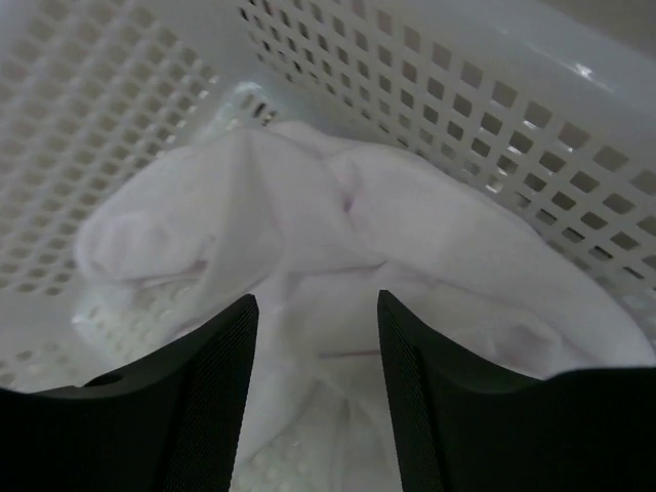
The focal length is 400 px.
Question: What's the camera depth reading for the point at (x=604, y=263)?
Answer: ~139mm

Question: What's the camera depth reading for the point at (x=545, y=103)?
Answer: ~102mm

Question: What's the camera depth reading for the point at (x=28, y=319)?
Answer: ~218mm

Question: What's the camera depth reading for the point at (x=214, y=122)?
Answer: ~236mm

